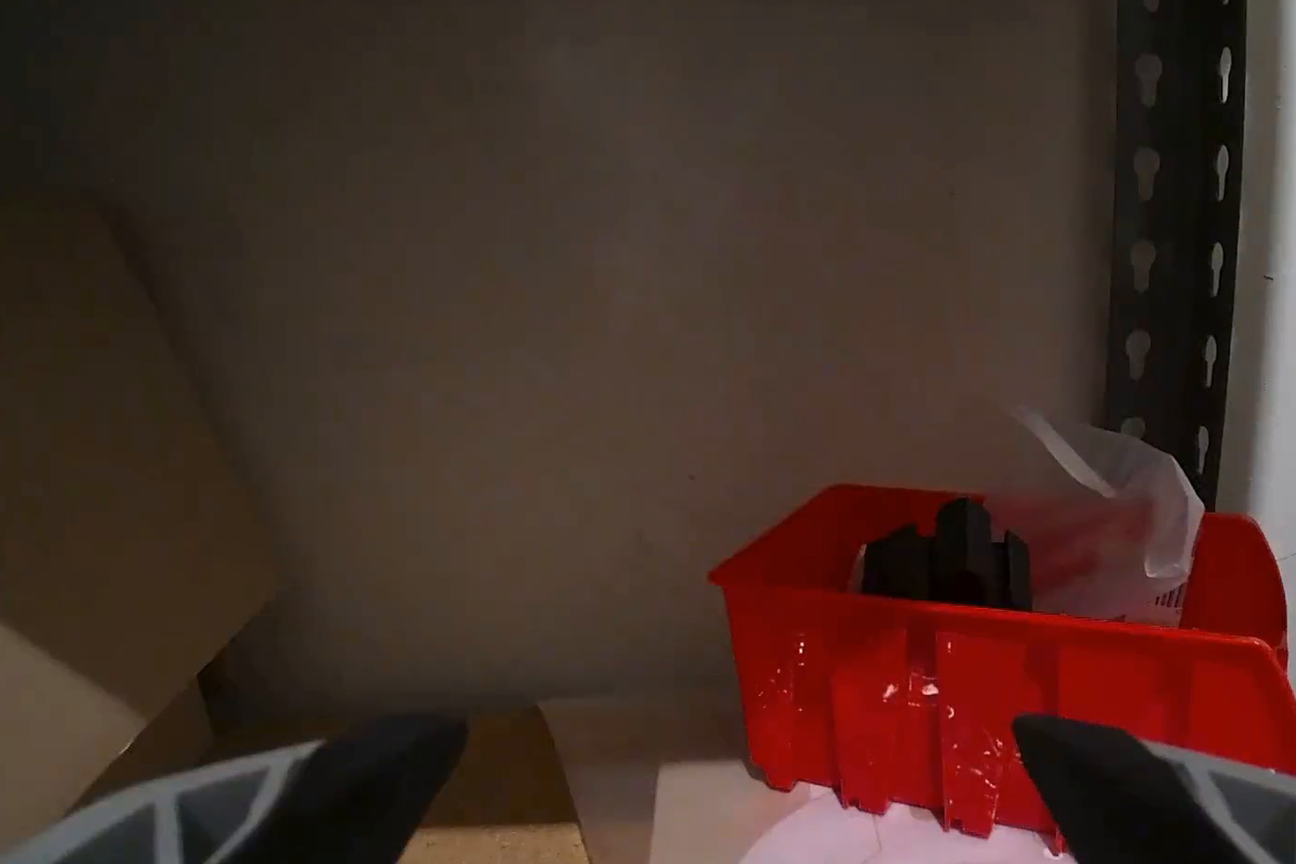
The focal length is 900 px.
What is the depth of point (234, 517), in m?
0.351
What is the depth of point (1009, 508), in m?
0.291
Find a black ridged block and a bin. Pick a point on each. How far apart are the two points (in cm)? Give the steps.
Black ridged block: pixel (950, 560), depth ≈ 23.9 cm
Bin: pixel (1011, 682), depth ≈ 23.0 cm
Gap across the image ≈ 3.4 cm
Depth gap = 23.9 - 23.0 = 0.9 cm
Total distance = sqrt(gap across the image^2 + depth gap^2) = sqrt(3.4^2 + 0.9^2) = 3.5 cm
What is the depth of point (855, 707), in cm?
25.5
